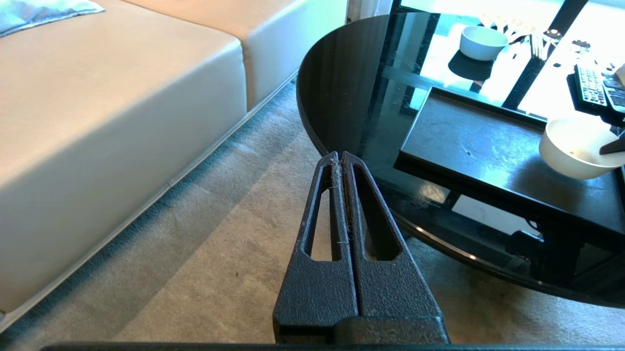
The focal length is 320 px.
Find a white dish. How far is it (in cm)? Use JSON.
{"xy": [482, 40], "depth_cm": 88.0}
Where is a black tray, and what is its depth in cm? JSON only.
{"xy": [469, 147], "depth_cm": 57.8}
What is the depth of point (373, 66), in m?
0.78
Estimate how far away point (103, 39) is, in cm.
81.2
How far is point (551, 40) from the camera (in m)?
0.95
